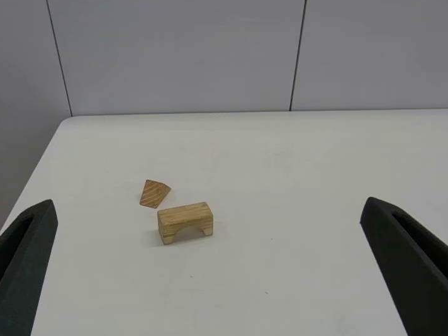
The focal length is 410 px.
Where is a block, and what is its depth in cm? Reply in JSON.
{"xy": [189, 216], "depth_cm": 46.3}
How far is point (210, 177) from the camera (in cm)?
57.4
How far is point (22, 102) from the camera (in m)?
0.739
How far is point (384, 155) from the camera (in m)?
0.608
